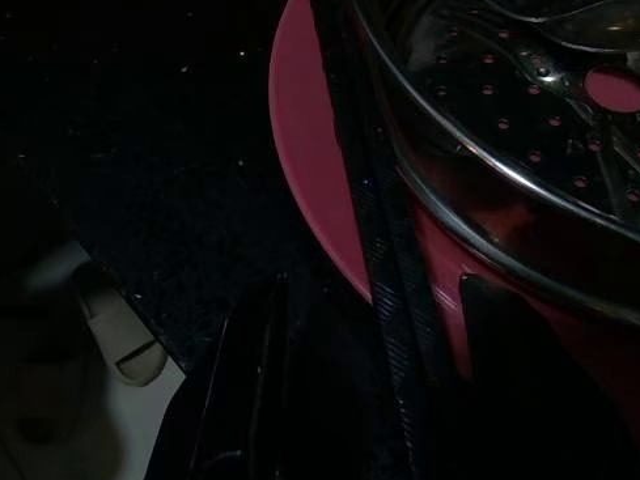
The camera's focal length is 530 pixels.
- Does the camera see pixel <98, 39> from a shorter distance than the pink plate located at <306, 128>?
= no
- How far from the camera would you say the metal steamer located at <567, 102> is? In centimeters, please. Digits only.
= 14.4
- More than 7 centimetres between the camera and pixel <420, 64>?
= yes
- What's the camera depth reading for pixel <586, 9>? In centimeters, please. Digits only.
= 14.5
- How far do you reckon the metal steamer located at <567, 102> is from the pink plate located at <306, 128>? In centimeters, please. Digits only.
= 7.3
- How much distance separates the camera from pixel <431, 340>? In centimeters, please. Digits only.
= 9.3
